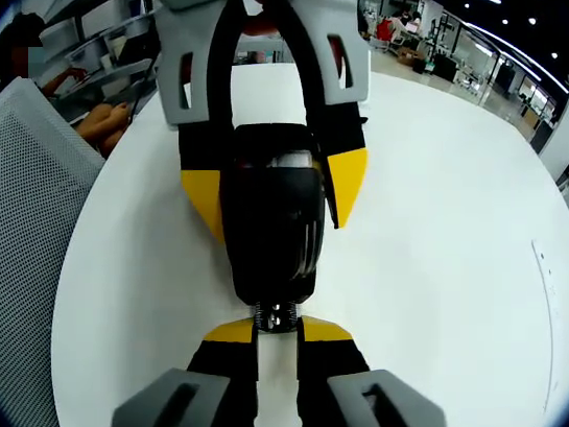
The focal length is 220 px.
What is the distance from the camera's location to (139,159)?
0.671 feet

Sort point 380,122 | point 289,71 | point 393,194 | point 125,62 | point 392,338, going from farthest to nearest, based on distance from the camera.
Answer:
point 125,62 → point 289,71 → point 380,122 → point 393,194 → point 392,338

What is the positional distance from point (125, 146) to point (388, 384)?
0.323 m

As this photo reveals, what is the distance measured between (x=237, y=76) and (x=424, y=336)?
1.428ft

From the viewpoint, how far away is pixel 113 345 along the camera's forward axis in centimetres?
9.9

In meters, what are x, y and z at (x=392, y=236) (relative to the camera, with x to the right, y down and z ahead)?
(0.085, 0.018, 0.159)

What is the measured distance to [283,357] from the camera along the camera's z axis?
0.110 meters

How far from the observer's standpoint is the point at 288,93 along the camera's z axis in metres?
0.288

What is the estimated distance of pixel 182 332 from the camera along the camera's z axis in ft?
0.375

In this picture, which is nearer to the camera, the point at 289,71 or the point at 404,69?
the point at 289,71

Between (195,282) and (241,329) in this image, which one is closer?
(241,329)

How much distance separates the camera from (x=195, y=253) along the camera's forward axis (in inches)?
5.77

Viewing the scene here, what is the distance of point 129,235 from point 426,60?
15.796ft

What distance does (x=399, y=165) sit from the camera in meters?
0.208

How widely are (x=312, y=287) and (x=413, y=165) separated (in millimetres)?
188

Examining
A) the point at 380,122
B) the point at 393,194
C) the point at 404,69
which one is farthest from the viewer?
the point at 404,69

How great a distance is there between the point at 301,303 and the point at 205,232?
86 mm

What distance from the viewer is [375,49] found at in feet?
11.148

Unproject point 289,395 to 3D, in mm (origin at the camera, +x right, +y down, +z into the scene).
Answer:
(4, 105, 96)

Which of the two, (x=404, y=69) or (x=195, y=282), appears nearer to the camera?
(x=195, y=282)

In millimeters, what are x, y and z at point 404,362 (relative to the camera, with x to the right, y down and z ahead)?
(80, 98, 104)

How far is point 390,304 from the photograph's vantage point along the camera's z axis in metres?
0.129

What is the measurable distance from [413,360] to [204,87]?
19.9cm
